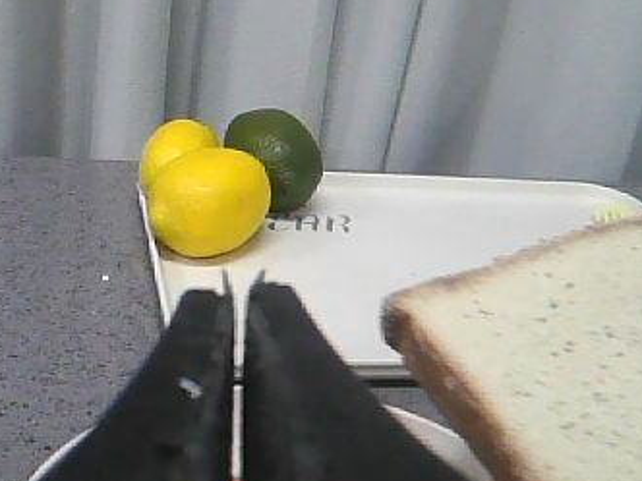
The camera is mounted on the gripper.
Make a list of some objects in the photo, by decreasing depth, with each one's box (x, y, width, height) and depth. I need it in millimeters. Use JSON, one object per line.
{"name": "yellow lemon", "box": [224, 108, 99, 104], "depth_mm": 629}
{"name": "yellow lemon", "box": [139, 118, 81, 73], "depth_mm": 625}
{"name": "yellow lemon", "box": [147, 147, 124, 110], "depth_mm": 548}

